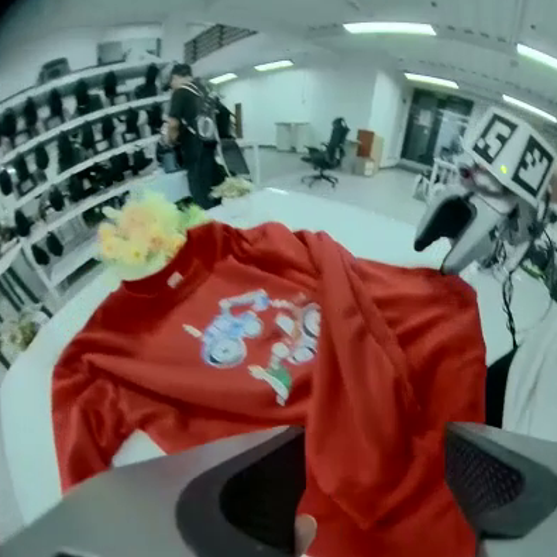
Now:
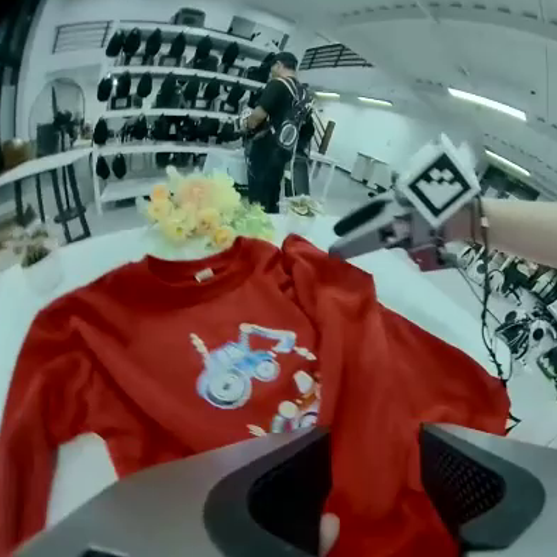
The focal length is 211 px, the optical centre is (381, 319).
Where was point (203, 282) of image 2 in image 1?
[176, 286]
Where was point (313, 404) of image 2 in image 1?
[301, 339]
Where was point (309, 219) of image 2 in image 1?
[244, 198]
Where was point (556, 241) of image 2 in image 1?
moved
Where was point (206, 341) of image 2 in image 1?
[196, 325]
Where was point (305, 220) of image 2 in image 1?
[241, 201]
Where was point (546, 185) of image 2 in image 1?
[478, 92]
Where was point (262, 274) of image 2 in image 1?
[222, 258]
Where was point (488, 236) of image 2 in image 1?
moved
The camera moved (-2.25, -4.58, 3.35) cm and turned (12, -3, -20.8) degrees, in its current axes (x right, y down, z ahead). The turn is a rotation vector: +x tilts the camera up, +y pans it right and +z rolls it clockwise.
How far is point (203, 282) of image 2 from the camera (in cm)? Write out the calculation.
Match in image 1: (176, 286)
Lens distortion: too large to triangulate
Depth ≈ 20.8 cm
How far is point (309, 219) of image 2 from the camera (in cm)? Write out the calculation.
Match in image 1: (244, 198)
Lens distortion: too large to triangulate
Depth ≈ 39.5 cm
